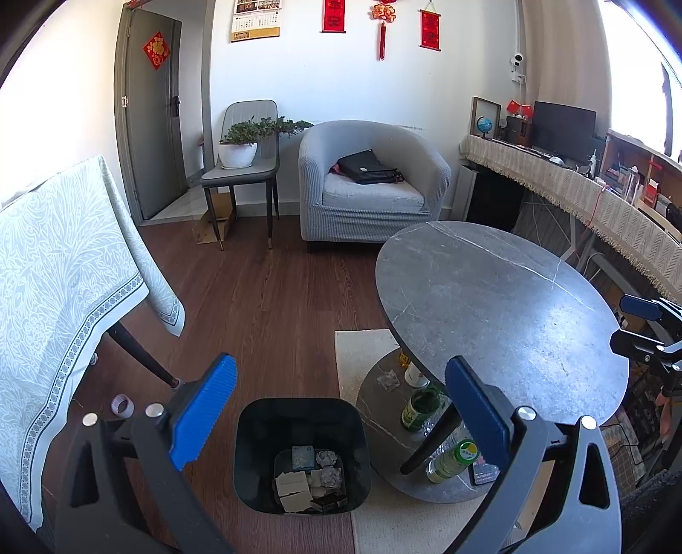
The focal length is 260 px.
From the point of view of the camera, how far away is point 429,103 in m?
1.36

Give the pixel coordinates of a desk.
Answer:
(574, 188)

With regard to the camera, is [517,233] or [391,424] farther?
[517,233]

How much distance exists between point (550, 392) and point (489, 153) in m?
1.58

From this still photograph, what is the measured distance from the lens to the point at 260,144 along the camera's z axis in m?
1.36

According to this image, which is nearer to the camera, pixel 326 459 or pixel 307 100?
pixel 326 459

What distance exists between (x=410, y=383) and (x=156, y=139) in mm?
2650

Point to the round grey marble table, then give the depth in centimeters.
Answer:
[502, 298], 32.0 centimeters

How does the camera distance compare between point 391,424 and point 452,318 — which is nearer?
point 452,318

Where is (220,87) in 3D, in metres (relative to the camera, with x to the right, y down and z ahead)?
(-0.760, -1.253, 1.203)

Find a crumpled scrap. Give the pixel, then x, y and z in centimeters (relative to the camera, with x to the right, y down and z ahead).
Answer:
(389, 379), at (13.3, 25.1, 64.1)

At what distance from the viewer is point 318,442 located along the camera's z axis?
576 millimetres

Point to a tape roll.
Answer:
[122, 404]

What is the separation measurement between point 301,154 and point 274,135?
0.50m

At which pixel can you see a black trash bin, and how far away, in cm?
(260,459), 47.8 cm

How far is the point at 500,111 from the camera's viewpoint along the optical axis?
4.350 feet

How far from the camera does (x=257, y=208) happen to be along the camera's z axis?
1745mm

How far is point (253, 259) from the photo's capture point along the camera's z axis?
1327 millimetres

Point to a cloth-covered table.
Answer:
(65,277)

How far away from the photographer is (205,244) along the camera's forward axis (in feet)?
4.76

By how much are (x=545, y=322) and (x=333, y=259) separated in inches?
44.33

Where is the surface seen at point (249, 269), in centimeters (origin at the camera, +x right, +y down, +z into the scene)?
(-44.2, -6.4, 125.5)

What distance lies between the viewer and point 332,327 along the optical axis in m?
0.97
